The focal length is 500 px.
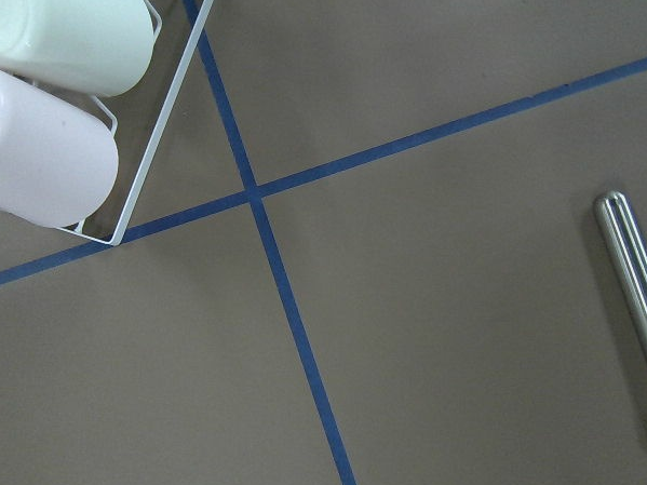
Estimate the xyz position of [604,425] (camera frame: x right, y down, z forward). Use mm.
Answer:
(211, 137, 372)

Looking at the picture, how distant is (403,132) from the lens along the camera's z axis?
397 millimetres

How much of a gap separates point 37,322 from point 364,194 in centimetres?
26.7

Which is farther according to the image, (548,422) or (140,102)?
(140,102)

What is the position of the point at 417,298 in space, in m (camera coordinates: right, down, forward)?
(0.072, 0.043, 0.383)

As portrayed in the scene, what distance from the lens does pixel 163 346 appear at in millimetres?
379

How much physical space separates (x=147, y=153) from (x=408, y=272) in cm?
22.2

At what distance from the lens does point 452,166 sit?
15.50 inches

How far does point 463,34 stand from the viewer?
15.95 inches

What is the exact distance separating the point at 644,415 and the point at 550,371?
7.8 centimetres

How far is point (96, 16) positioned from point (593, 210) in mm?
365

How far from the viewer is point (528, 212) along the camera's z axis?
39.0cm

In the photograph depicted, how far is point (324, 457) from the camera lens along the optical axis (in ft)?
1.214

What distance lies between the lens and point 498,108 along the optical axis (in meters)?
0.399

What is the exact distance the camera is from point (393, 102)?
0.399m

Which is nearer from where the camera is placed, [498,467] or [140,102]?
[498,467]

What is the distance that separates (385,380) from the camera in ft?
1.234

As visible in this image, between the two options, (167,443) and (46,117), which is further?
(167,443)

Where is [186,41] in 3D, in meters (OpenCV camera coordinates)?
(-0.109, -0.159, 0.402)

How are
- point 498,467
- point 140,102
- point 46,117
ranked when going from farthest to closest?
point 140,102 → point 498,467 → point 46,117

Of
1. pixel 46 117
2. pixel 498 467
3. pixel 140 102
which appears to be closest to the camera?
pixel 46 117

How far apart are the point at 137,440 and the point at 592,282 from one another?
1.194 ft

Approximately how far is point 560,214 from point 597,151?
60 mm
